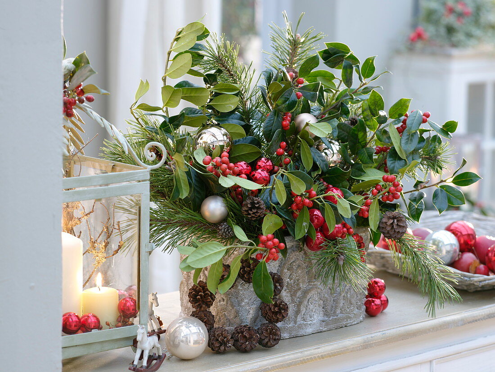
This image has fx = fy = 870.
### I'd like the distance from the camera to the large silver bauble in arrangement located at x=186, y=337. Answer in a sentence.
The large silver bauble in arrangement located at x=186, y=337 has a depth from the camera of 1.28 m.

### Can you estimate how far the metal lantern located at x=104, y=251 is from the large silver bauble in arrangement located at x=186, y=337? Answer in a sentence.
The actual distance between the large silver bauble in arrangement located at x=186, y=337 and the metal lantern located at x=104, y=251 is close to 0.18 m.

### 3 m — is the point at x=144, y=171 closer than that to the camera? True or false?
true

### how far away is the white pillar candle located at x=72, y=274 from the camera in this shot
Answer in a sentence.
From the lens, the white pillar candle located at x=72, y=274 is about 1.24 m away.

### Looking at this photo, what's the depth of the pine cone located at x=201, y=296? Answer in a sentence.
Measured from the camera, the pine cone located at x=201, y=296 is 1.33 m away.

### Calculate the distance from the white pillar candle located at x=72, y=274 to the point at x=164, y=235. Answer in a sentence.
The Euclidean distance from the white pillar candle located at x=72, y=274 to the point at x=164, y=235 measures 0.17 m.

